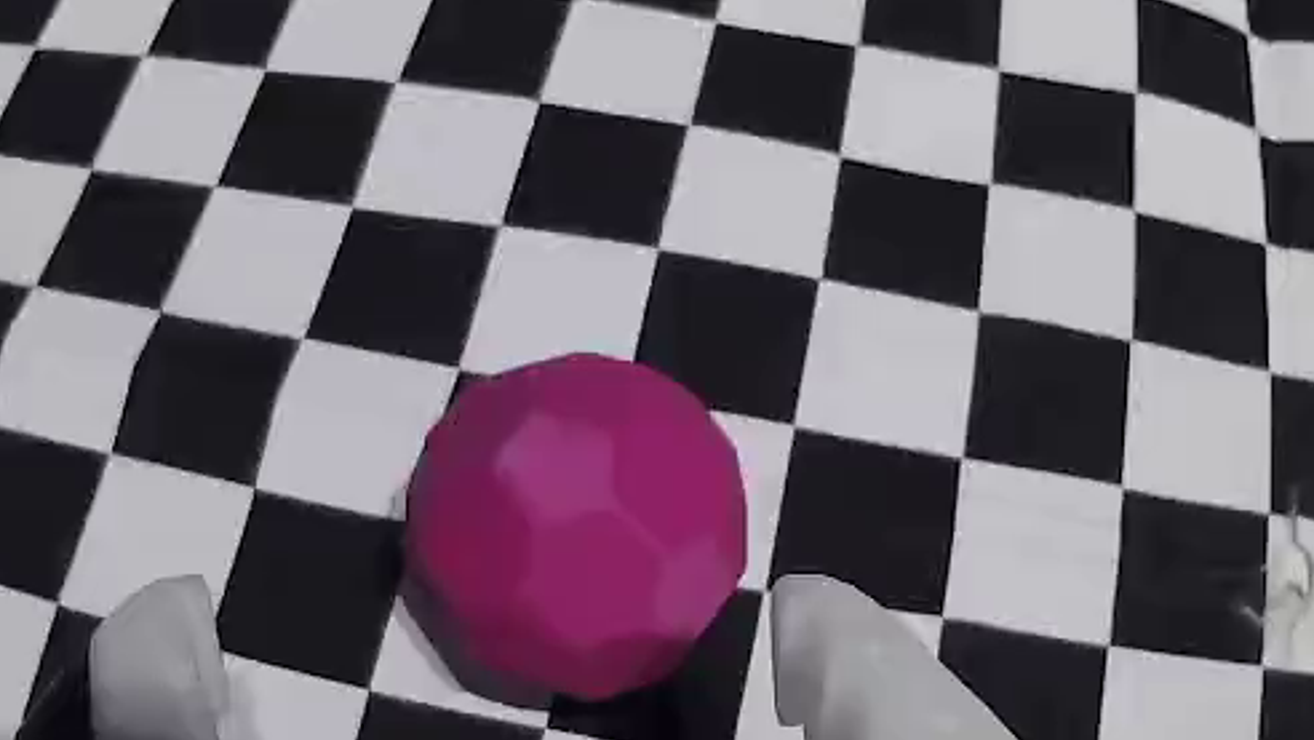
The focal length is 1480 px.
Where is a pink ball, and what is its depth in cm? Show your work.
Location: (578, 503)
Opposite edges: (576, 356), (576, 695)
Span in pixels = 695 - 356 = 339 px
True span ~ 3.3 cm
Distance from the camera = focal length * true span / span in pixels = 1480 * 3.3 / 339 = 14.4 cm
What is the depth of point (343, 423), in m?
0.17
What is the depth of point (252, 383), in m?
0.17
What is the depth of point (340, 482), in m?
0.17
